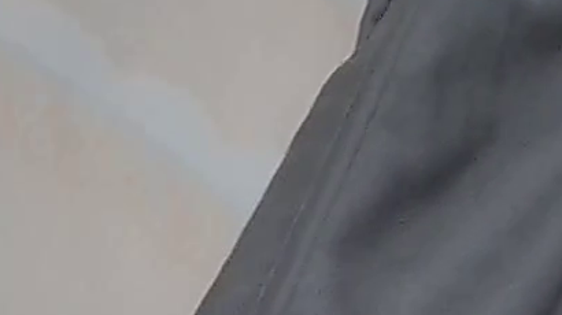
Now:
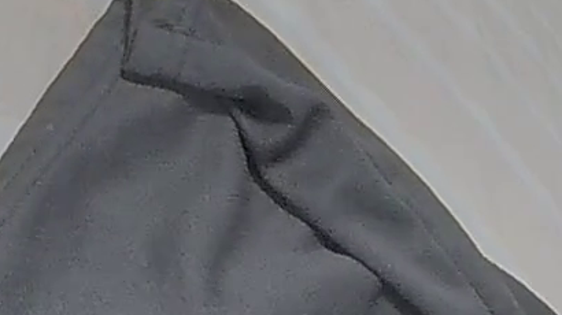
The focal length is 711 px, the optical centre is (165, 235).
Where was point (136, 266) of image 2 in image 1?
out of view
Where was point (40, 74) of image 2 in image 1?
out of view
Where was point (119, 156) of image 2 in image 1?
out of view
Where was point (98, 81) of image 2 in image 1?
out of view
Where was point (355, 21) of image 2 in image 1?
out of view
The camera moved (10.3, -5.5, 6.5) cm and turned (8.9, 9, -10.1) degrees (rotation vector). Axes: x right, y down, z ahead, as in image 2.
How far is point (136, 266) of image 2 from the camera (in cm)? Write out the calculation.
Match in image 1: out of view, so can't triangulate
Depth by eye ≈ 18.5 cm
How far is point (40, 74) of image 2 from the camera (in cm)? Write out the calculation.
Match in image 1: out of view, so can't triangulate
Depth by eye ≈ 20.2 cm
